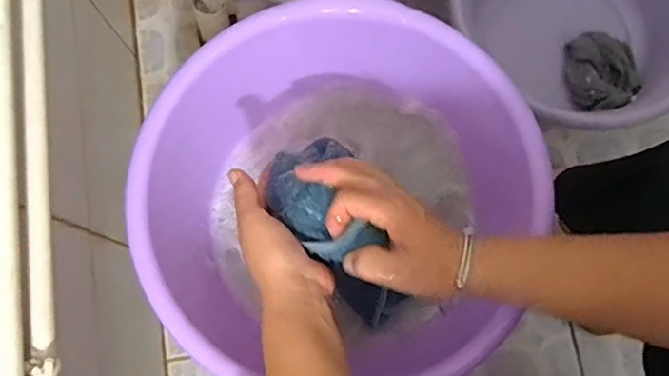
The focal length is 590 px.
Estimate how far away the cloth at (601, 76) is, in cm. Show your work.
Edges: (562, 75), (639, 76)
Real size ≈ 11.8 cm
Size in the image = √((639 - 562)² + (76 - 75)²) = 77 px
Depth = focal length × real size / size in the image = 590 × 11.8 / 77 = 90.4 cm
